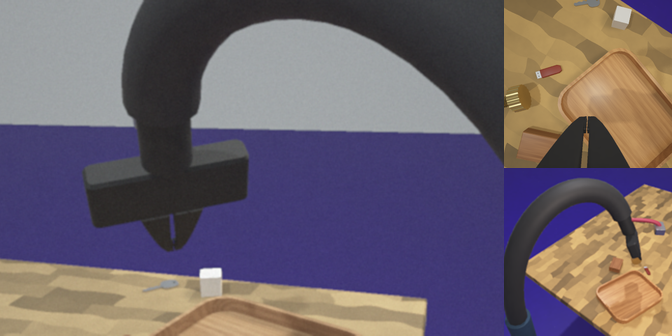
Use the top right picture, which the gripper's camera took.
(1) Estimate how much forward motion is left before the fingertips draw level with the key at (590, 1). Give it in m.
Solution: 0.221 m
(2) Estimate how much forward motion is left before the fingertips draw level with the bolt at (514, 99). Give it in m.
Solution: 0.083 m
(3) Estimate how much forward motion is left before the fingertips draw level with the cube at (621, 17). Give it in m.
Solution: 0.179 m
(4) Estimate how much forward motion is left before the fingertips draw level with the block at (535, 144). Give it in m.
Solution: 0.064 m
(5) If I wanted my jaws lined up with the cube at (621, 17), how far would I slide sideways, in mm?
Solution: right: 59 mm
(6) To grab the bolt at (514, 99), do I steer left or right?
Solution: left
